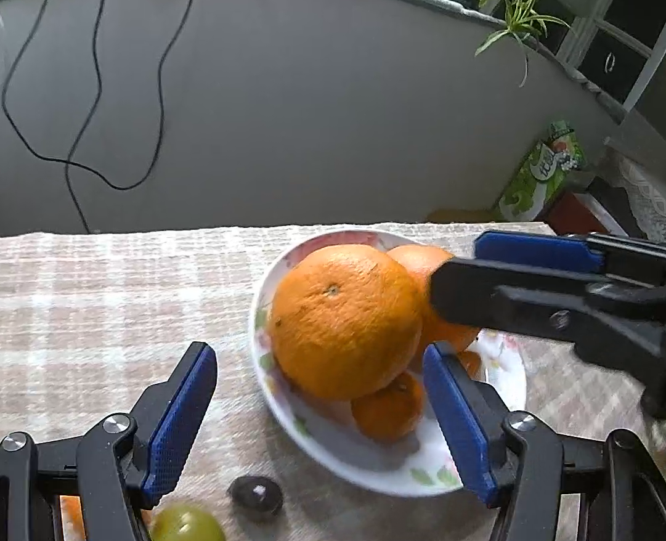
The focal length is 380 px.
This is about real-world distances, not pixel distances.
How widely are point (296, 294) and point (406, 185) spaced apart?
2.037 feet

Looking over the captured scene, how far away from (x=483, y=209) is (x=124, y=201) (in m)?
0.83

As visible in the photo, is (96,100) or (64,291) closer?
(64,291)

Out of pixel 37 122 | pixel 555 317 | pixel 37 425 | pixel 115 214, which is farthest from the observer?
pixel 115 214

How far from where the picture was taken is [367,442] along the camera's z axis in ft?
0.59

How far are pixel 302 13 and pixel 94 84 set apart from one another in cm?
27.5

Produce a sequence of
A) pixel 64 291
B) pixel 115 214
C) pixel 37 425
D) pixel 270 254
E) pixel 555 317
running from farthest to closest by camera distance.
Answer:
pixel 115 214, pixel 270 254, pixel 64 291, pixel 37 425, pixel 555 317

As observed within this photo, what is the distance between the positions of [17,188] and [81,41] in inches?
9.35

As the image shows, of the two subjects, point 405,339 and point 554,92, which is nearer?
point 405,339

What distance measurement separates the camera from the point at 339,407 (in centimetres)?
19.7

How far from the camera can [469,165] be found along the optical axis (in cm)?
76.6

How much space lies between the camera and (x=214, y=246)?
10.09 inches

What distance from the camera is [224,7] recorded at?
1.168 ft

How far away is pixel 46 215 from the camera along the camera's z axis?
17.58 inches

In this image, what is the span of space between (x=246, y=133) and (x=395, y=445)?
46.8cm

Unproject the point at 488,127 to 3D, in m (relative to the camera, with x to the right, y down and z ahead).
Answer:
(0.322, -0.289, 0.694)

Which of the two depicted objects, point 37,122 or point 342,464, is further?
point 37,122

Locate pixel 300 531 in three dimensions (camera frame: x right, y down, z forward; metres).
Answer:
(-0.015, 0.128, 0.154)

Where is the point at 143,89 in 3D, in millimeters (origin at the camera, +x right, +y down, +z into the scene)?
(-236, -224, 390)

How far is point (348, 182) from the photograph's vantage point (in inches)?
26.59

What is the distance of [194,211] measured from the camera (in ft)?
1.94

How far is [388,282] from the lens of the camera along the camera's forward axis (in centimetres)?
16.8

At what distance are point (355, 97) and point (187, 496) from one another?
546mm
